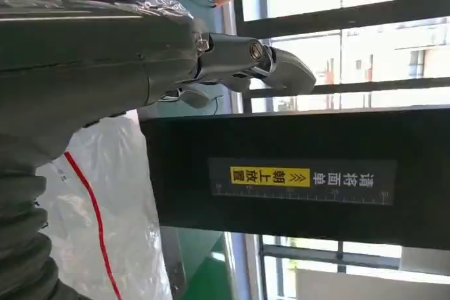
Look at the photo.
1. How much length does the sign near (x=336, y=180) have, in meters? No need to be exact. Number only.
0.18
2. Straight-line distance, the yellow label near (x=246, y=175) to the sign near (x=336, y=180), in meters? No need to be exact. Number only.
0.09
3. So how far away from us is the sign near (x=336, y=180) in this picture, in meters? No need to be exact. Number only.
0.26
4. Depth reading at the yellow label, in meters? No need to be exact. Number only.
0.29
